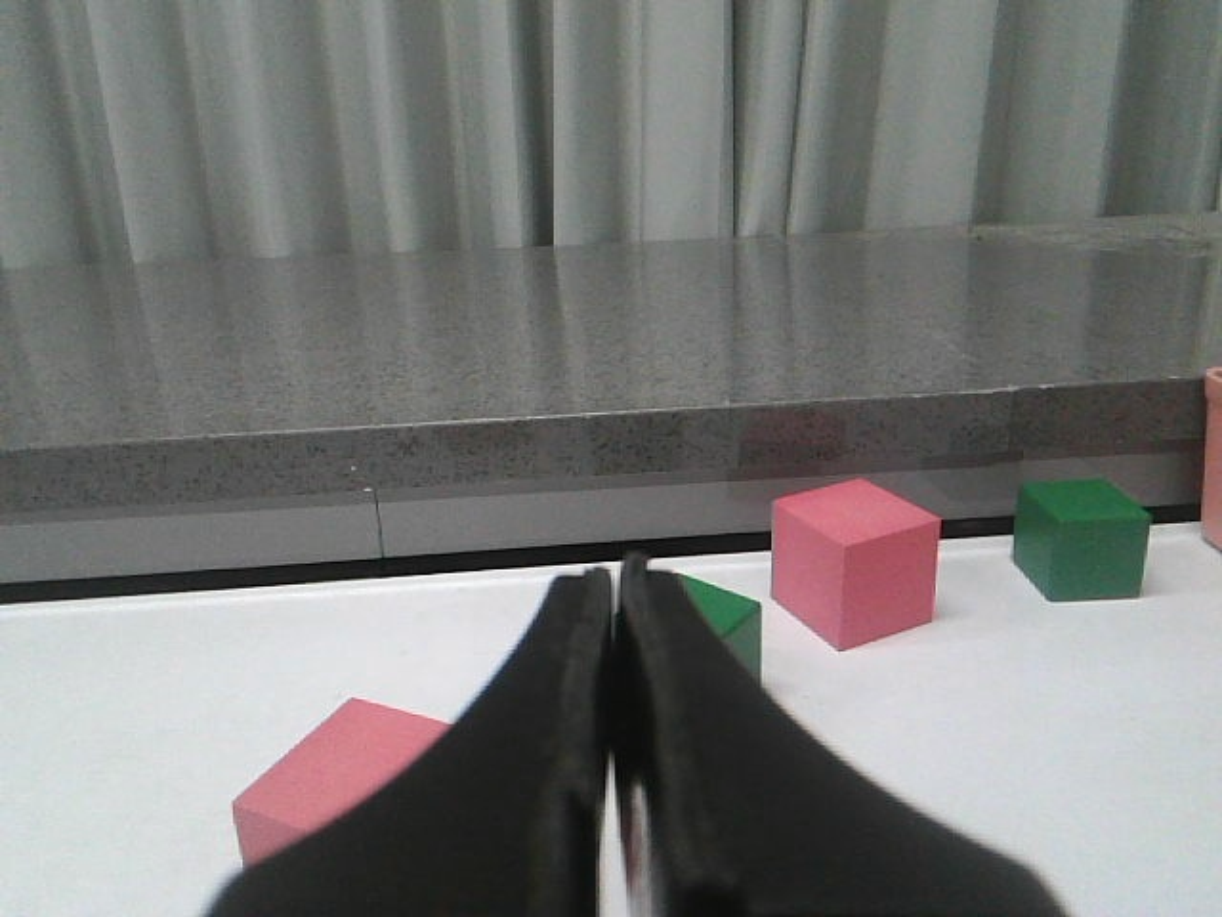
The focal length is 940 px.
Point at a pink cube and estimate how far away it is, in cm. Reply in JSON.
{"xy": [854, 549], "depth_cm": 45.8}
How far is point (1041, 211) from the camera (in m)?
1.044
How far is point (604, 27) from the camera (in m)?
1.047
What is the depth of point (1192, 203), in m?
1.041
